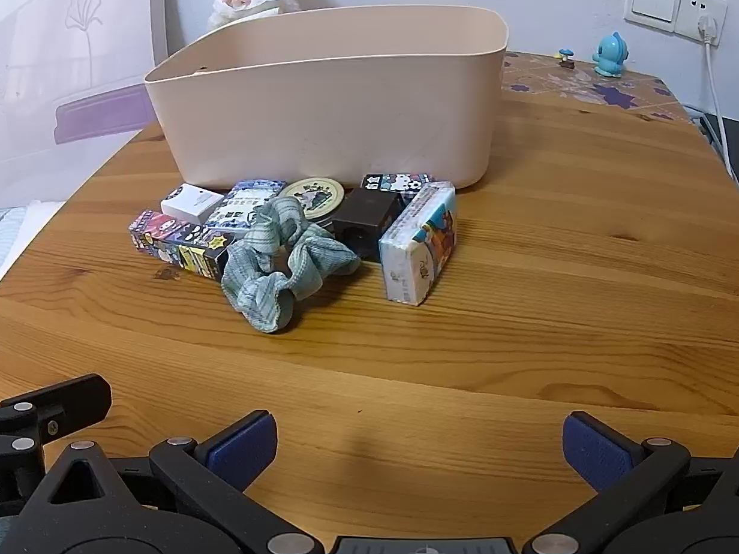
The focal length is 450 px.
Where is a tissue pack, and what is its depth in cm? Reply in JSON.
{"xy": [420, 247], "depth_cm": 24.6}
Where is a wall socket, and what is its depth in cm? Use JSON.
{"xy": [700, 8], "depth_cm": 48.3}
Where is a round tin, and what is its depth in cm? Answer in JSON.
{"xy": [315, 193], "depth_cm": 31.5}
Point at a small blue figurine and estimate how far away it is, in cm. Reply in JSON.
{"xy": [609, 54], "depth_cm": 53.9}
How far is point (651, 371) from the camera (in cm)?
23.5
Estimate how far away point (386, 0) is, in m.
0.590
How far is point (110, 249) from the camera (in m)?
0.319
